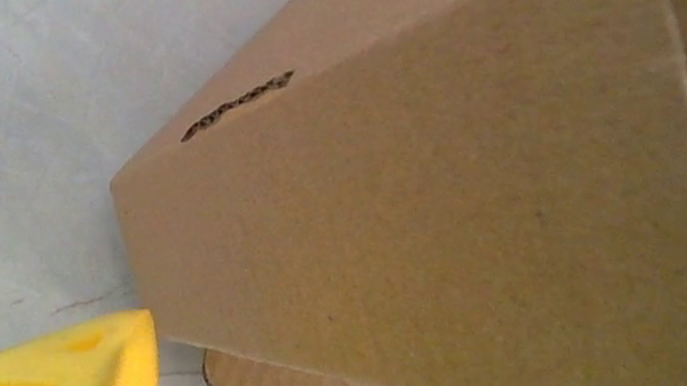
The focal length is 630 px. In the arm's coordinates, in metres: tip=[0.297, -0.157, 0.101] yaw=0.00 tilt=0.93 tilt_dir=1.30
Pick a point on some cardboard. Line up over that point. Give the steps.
Cardboard: at (498, 176)
Where the gripper would land: (297, 345)
Offset right in the picture ≈ 0.002 m
Offset up in the picture ≈ 0.011 m
Picture right, in the arm's axes = (cos(yaw), sin(yaw)) = (cos(0.00), sin(0.00)) = (1.000, 0.000)
Picture up, in the arm's axes = (-sin(yaw), cos(yaw)) = (0.000, 1.000)
Move = offset right × picture right + offset up × picture up = 0.002 × (1.000, 0.000) + 0.011 × (0.000, 1.000) = (0.002, 0.011) m
Goal = tip + move = (0.297, -0.157) + (0.002, 0.011) = (0.299, -0.146) m
Length of the move = √(0.002² + 0.011²) = 0.011 m
Already lined up (within 0.02 m)? 0.011 < 0.02, so yes
